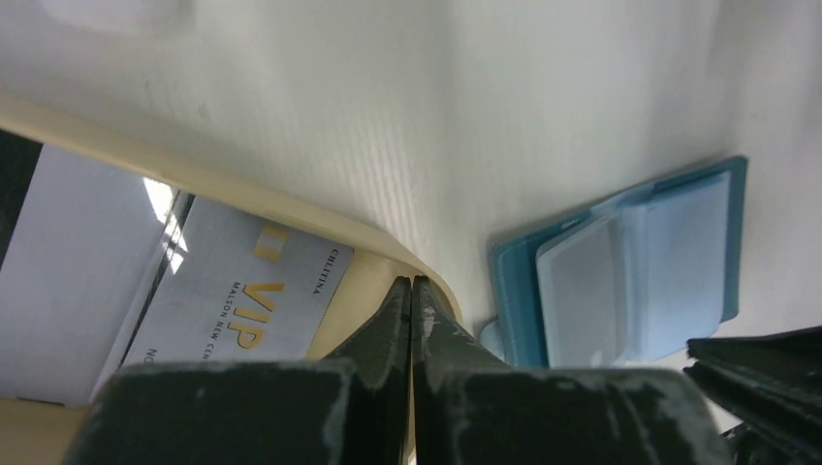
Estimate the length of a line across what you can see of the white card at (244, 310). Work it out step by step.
Actual span ≈ 5.7 cm
Endpoints: (166, 275), (311, 340)
Span in the image = √((311 − 166)² + (340 − 275)²) = 159 px
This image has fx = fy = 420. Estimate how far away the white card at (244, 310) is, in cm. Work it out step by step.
Distance from the camera = focal length × actual span ÷ span in the image = 420 × 5.7 ÷ 159 = 15.1 cm
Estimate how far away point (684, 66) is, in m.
0.20
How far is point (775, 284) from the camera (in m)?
0.28
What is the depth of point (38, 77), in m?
0.12
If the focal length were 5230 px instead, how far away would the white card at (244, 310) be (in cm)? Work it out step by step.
Distance from the camera = focal length × actual span ÷ span in the image = 5230 × 5.7 ÷ 159 = 187.5 cm
